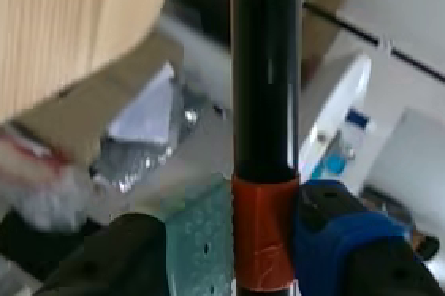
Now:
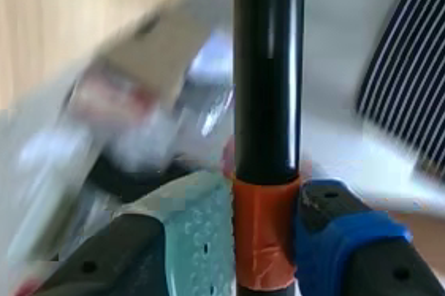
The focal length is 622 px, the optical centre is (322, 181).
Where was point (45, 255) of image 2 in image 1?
out of view
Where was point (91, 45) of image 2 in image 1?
out of view
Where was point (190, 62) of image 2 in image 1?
[110, 121]
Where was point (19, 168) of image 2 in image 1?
out of view
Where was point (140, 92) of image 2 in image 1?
[52, 153]
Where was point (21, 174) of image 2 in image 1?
out of view
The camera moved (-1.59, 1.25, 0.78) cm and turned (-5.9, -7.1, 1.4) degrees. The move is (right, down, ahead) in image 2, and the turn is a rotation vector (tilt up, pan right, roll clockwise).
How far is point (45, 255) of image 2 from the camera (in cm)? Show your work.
Same point in image 1: out of view, so can't triangulate
Estimated depth ≈ 203.9 cm
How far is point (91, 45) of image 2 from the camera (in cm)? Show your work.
Same point in image 1: out of view, so can't triangulate
Estimated depth ≈ 32.6 cm
